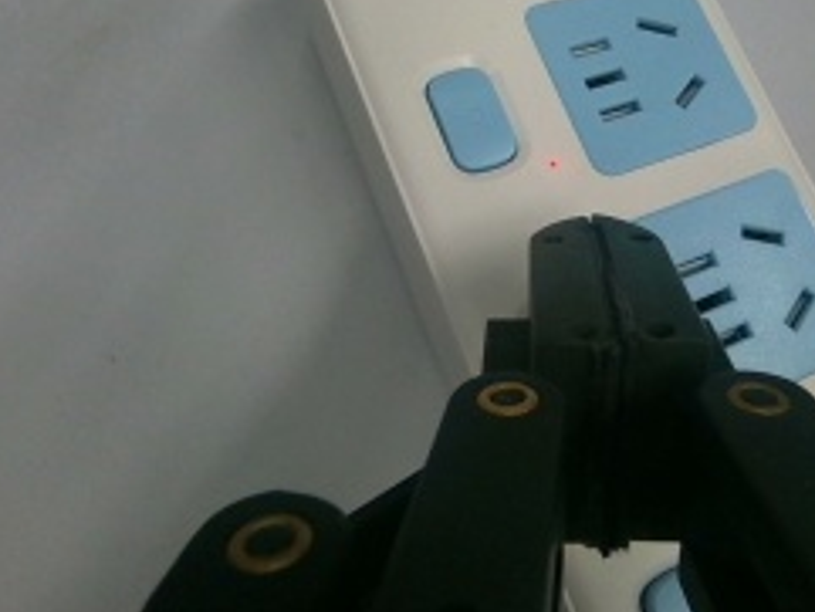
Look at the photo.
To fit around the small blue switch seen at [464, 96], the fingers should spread 1.1cm.
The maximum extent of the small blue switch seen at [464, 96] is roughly 1.8cm.
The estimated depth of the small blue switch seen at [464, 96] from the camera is 12.3cm.
